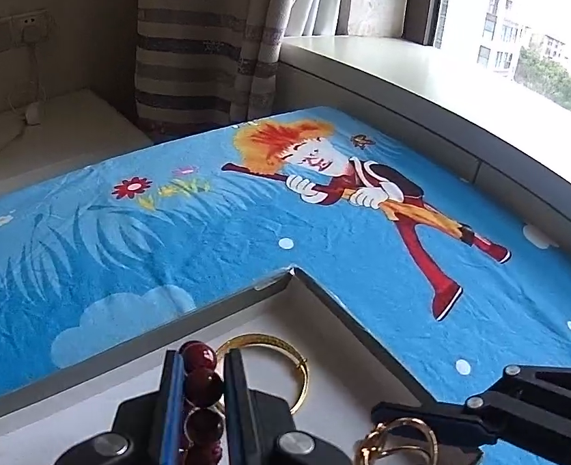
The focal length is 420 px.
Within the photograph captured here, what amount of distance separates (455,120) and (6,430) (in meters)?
0.55

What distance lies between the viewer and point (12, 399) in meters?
0.17

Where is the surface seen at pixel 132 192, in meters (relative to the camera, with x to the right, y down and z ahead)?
(-0.140, -0.038, 0.370)

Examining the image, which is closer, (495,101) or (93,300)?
(93,300)

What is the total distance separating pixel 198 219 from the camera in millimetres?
352

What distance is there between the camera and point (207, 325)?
0.805 ft

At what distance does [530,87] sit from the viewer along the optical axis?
76.9 cm

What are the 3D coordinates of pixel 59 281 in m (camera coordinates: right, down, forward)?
(-0.165, 0.035, 0.275)

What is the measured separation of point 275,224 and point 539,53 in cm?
82.1

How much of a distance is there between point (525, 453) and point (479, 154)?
0.36m

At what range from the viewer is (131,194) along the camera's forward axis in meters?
0.37

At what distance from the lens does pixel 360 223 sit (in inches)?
15.01

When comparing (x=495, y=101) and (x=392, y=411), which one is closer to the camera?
(x=392, y=411)

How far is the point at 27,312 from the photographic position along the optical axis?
248 millimetres

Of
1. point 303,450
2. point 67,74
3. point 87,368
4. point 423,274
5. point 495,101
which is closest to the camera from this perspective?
point 303,450

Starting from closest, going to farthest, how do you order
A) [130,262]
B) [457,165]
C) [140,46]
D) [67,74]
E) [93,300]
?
[93,300] → [130,262] → [457,165] → [140,46] → [67,74]

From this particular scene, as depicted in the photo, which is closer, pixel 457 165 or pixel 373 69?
pixel 457 165

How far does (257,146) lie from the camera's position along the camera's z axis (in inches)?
18.60

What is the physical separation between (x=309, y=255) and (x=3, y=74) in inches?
36.46

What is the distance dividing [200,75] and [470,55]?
635 mm

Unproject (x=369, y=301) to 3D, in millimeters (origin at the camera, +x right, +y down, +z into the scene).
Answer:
(63, 50, 307)

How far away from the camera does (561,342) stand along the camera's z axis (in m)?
0.30

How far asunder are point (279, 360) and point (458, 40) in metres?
0.94
